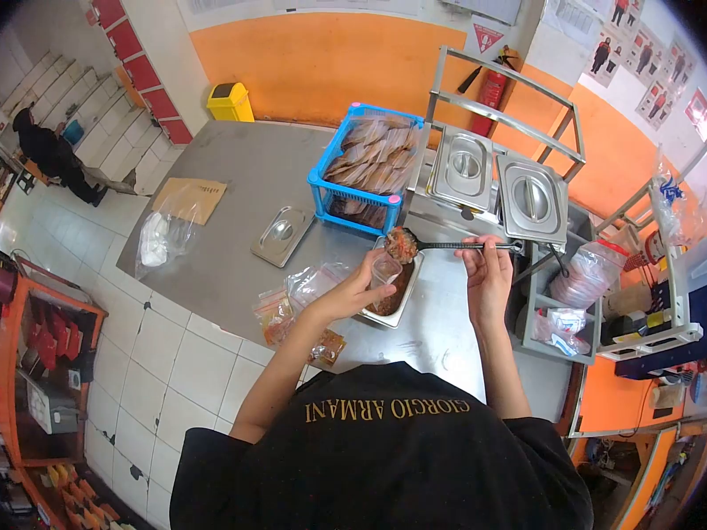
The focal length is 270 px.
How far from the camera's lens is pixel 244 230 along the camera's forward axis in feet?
2.342

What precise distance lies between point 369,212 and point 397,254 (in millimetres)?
344

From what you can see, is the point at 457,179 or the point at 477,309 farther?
the point at 457,179

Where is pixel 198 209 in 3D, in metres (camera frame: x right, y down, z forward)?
(-0.463, -0.169, 0.708)

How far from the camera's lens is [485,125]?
4.602ft

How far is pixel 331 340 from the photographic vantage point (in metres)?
0.594

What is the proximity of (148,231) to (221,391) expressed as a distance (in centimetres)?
109.8

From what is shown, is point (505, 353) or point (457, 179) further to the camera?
point (457, 179)

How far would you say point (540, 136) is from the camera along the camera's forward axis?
0.454 m

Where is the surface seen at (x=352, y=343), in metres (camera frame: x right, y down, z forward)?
(0.000, 0.182, 0.608)

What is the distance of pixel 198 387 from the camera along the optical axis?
1.301 meters

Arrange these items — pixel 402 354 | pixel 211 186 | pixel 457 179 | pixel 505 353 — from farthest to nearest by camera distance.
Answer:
pixel 211 186 > pixel 402 354 > pixel 457 179 > pixel 505 353

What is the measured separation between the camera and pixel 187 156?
829 millimetres

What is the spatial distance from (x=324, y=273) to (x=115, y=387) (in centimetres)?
185.5

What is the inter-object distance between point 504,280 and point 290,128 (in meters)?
0.845

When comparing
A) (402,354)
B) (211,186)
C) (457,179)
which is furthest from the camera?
(211,186)

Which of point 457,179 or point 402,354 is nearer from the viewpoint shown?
point 457,179

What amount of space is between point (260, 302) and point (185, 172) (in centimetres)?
60.4

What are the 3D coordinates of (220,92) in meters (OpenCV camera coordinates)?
(-1.044, -1.385, 1.648)

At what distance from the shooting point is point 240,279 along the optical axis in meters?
0.663

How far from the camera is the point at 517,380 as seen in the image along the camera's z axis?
12.49 inches

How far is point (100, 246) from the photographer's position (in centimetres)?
163.8

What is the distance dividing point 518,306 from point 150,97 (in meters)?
2.598
